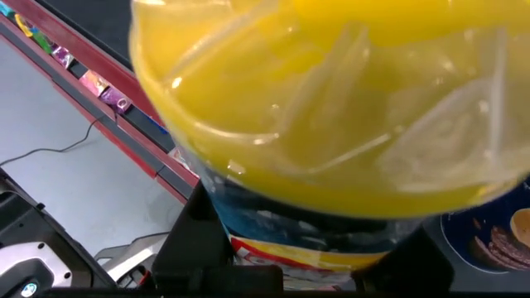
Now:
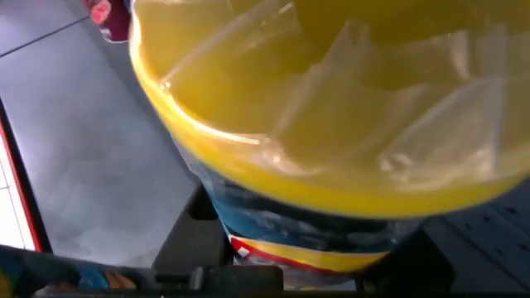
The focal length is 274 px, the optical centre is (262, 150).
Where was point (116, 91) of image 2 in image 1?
out of view
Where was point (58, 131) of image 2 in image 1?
out of view
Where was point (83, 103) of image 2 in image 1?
out of view
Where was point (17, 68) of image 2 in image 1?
out of view
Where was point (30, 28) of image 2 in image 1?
out of view
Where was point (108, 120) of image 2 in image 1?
out of view
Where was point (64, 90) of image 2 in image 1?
out of view
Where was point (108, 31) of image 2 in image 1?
out of view
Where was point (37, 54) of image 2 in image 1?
out of view
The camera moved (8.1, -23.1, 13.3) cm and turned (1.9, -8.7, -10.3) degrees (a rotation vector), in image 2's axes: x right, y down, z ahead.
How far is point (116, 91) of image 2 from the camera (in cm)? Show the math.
Same point in image 1: out of view, so can't triangulate
Estimated depth ≈ 34.2 cm
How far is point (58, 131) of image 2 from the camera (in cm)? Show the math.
Same point in image 1: out of view, so can't triangulate
Estimated depth ≈ 31.4 cm
